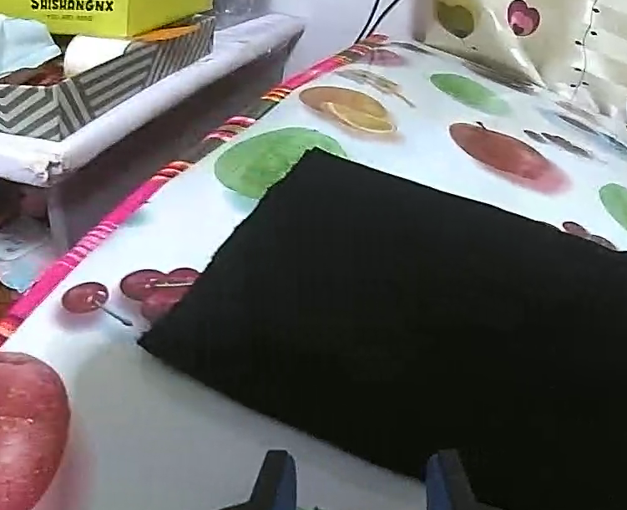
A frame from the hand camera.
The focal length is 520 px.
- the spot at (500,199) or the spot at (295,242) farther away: The spot at (500,199).
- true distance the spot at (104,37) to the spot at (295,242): 0.261 m.
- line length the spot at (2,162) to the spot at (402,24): 0.528 m.
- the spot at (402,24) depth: 0.630 m.
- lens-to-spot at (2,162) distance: 0.275 m.
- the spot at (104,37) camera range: 0.350 m.
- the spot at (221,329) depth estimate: 0.177 m.
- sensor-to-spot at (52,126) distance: 0.277 m.
